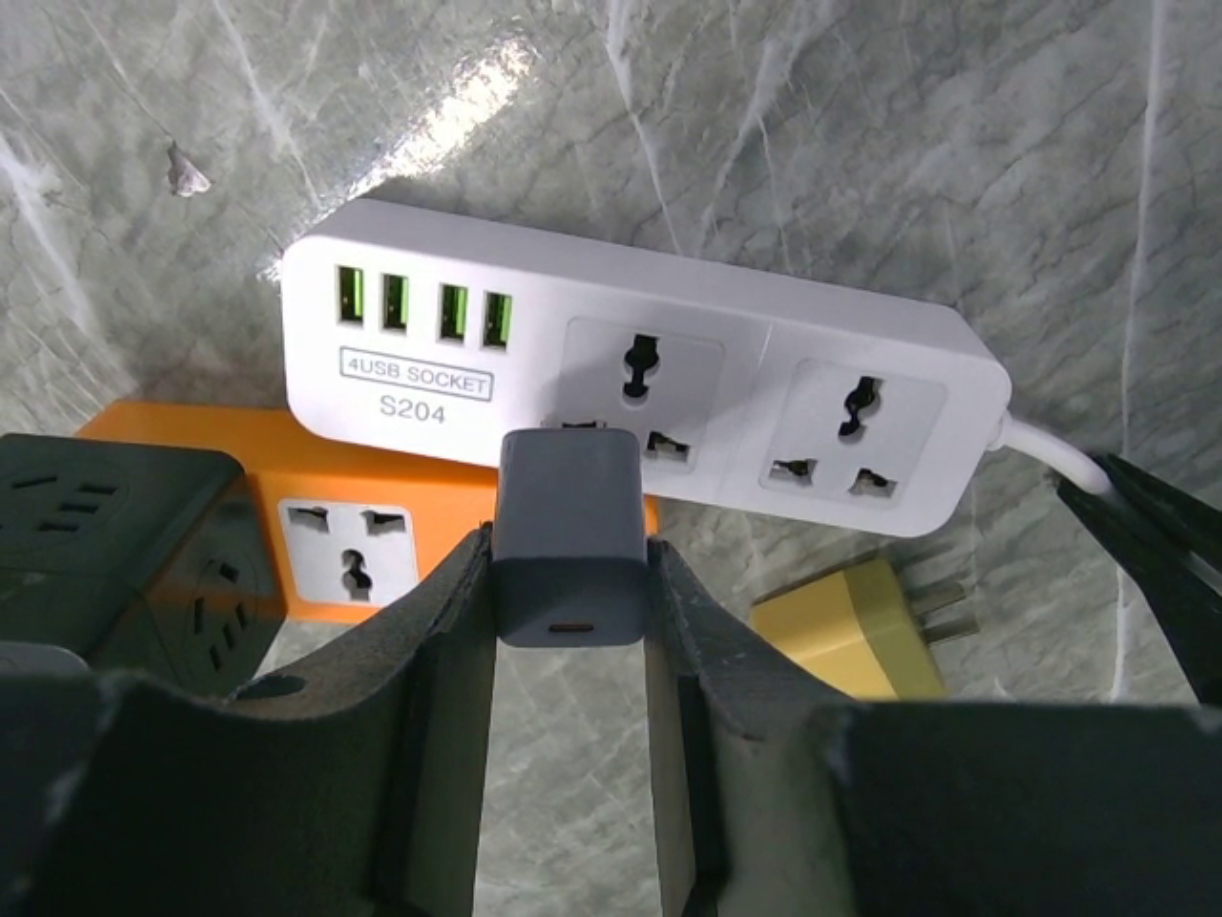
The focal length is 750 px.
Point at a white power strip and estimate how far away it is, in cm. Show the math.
Pixel: (783, 396)
Edge pixels: (283, 306), (995, 436)
Size in the image = √((995 − 283)² + (436 − 306)²) = 724 px
Actual size ≈ 15.8 cm
Depth = focal length × actual size ÷ size in the image = 750 × 15.8 ÷ 724 = 16.4 cm
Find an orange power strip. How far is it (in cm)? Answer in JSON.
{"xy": [447, 497], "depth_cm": 18.1}
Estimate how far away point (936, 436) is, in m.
0.166
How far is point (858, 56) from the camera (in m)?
0.155
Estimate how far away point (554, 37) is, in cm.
15.6
